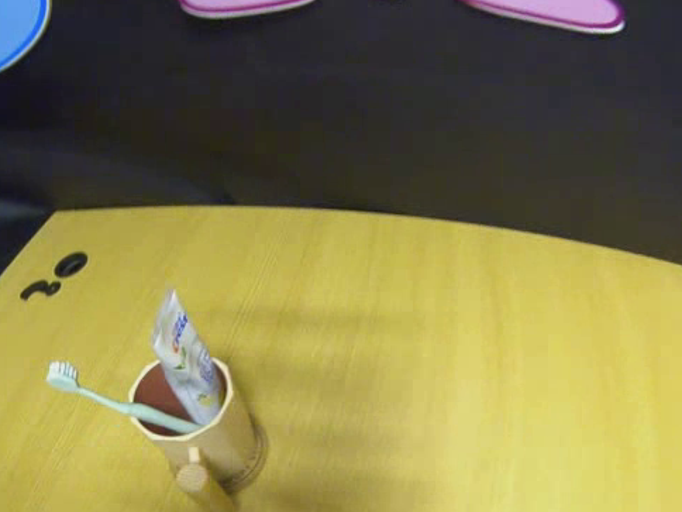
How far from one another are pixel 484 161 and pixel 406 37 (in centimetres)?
17.6

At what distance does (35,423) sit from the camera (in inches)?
14.15

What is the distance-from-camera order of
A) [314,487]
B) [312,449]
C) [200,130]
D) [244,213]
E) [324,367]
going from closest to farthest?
[314,487] < [312,449] < [324,367] < [200,130] < [244,213]

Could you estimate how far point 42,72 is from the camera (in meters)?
0.382

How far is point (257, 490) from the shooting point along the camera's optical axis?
12.40 inches

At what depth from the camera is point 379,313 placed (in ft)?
1.548

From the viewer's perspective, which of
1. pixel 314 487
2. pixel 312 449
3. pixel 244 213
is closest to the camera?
pixel 314 487

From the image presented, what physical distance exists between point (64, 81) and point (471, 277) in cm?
51.2

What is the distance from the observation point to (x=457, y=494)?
31.0 cm

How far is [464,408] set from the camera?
376mm

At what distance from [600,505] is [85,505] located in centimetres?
46.1

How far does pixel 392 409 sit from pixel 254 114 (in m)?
0.355

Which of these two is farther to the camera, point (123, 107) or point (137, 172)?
point (137, 172)

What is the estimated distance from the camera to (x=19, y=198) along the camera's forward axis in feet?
1.955

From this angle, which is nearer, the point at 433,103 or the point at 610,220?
the point at 433,103

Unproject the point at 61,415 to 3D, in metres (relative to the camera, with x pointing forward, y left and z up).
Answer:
(0.370, 0.283, -0.175)

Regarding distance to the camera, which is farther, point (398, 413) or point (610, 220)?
point (610, 220)

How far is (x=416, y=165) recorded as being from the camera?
0.496 m

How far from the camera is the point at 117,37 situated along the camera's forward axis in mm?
357

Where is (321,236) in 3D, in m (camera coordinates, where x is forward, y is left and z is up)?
(0.583, 0.023, 0.029)

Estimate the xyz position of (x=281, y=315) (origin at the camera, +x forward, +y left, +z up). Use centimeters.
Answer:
(47.5, 6.3, -7.1)

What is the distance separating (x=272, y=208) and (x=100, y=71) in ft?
1.058

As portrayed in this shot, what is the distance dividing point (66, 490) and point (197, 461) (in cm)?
17.7
